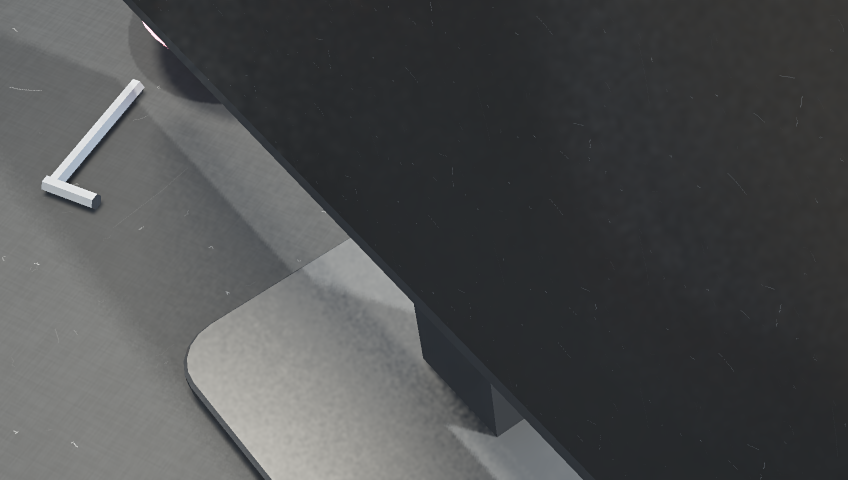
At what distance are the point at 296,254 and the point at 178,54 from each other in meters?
0.112

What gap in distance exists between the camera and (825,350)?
43.1 centimetres

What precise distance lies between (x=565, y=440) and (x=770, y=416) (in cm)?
16.4

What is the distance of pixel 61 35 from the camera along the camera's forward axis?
0.946 meters

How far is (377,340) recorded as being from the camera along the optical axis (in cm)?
77.7

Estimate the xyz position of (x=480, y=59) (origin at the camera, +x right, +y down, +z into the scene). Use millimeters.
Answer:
(17, -55, 515)

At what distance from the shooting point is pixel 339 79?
0.633 metres

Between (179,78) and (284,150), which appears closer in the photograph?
(284,150)

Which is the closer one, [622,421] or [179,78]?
[622,421]

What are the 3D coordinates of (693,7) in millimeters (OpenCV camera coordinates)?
(63, -55, 398)

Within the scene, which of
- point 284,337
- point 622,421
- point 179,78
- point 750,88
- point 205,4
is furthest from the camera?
point 179,78

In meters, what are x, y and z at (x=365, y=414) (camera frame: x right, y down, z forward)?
(-0.026, 0.077, 0.752)

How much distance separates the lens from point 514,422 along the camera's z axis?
739 mm

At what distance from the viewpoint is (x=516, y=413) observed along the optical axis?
735 mm

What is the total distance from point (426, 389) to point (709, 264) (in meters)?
0.313

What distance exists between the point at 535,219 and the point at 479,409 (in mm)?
209

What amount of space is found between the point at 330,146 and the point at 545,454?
0.165m

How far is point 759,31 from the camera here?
380 mm

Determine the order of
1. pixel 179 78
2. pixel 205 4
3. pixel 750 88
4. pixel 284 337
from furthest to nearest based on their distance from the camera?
pixel 179 78 → pixel 284 337 → pixel 205 4 → pixel 750 88

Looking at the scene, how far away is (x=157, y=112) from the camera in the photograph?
900 millimetres

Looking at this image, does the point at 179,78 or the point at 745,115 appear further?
the point at 179,78

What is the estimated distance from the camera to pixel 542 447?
0.732 metres

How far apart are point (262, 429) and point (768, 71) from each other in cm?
41.5
